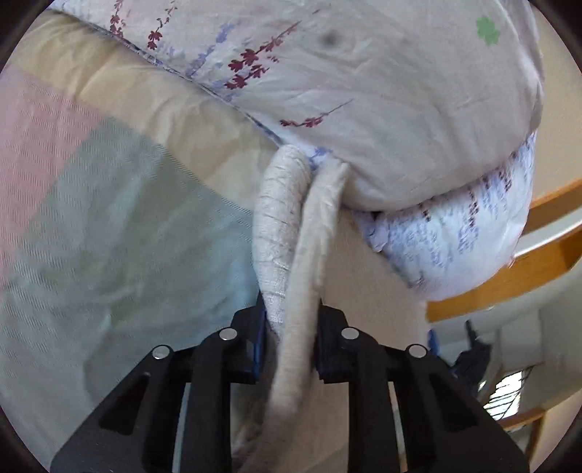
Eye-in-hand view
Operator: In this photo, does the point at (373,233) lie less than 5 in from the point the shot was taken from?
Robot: Nope.
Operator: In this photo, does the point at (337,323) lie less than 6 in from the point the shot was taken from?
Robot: Yep.
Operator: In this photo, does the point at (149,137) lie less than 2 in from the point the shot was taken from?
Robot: Nope.
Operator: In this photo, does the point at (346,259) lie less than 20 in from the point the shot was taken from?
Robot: Yep.
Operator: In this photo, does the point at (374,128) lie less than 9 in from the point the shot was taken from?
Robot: Yep.
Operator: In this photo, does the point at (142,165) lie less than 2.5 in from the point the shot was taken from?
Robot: Nope.
